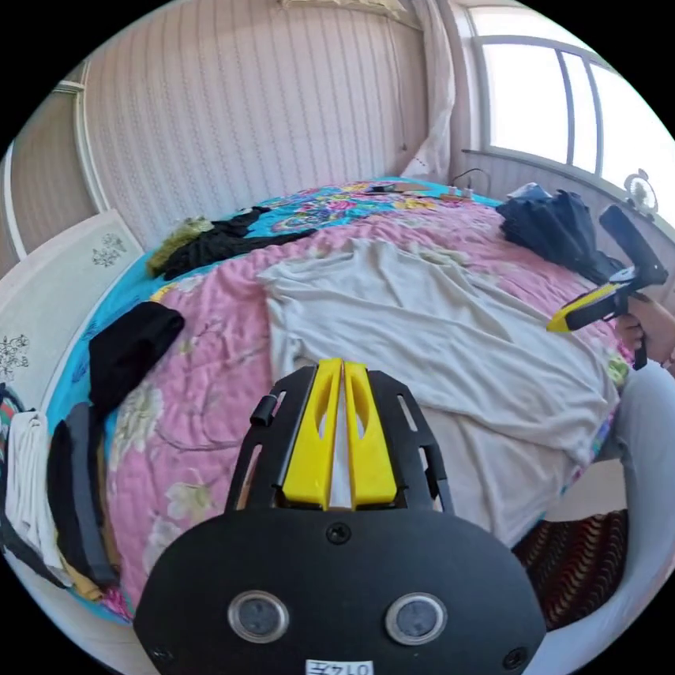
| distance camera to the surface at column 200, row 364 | 44.2 centimeters |
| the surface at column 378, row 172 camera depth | 212.0 centimeters |
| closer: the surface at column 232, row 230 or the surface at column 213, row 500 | the surface at column 213, row 500 |
